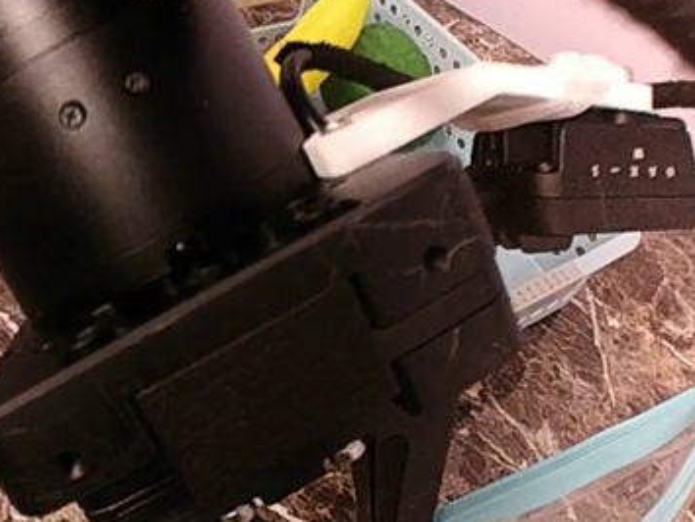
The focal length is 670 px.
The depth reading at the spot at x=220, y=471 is 7 cm.
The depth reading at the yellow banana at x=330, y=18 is 42 cm.
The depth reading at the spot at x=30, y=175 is 8 cm.
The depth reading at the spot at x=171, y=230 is 9 cm.
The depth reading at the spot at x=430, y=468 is 12 cm.
